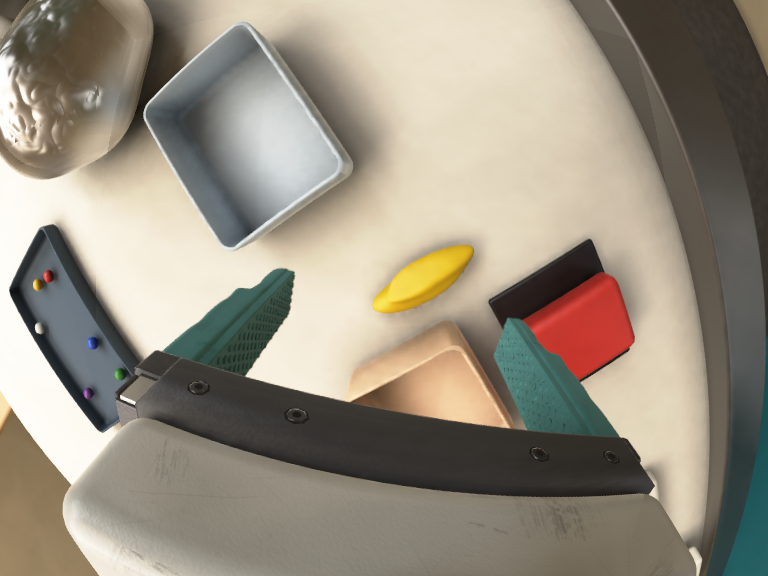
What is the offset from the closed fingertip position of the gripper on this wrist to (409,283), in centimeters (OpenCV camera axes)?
(1.0, -1.7, 7.2)

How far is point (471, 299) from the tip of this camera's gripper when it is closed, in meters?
0.11

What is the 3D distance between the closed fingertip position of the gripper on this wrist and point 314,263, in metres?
0.12

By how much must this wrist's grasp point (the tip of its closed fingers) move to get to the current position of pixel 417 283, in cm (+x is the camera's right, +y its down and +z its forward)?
(1.6, -1.7, 7.0)

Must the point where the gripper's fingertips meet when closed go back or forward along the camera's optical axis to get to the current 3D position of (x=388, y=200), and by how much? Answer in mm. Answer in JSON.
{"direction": "forward", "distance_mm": 77}

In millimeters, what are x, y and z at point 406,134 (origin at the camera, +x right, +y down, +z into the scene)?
(16, -110, 247)

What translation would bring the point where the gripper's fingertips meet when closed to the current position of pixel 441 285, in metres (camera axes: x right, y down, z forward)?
(0.033, -0.016, 0.073)

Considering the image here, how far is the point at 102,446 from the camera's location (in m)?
0.37

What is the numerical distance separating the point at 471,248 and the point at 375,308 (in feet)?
0.27

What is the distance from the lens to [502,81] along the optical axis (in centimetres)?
23.0

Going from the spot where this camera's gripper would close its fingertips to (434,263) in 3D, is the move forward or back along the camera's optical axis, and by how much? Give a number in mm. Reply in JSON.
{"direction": "forward", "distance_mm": 69}

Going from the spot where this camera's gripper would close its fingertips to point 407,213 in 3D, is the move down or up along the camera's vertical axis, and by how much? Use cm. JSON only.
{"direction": "up", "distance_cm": 6.9}

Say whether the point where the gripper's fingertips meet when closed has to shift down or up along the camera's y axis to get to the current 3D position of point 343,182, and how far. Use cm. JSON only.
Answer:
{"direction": "up", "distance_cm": 9.1}

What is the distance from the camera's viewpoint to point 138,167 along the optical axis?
0.853 ft

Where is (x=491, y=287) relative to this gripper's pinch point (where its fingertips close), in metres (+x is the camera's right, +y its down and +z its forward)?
(0.076, -0.015, 0.093)

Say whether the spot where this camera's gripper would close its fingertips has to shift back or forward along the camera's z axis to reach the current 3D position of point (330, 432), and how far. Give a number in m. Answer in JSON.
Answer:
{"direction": "back", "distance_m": 0.122}

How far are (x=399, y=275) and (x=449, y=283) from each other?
0.04 metres

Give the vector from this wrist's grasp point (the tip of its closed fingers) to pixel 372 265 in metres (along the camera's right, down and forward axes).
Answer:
(-0.016, -0.031, 0.092)

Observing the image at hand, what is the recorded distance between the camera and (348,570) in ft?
0.12

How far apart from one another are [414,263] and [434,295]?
0.03 metres
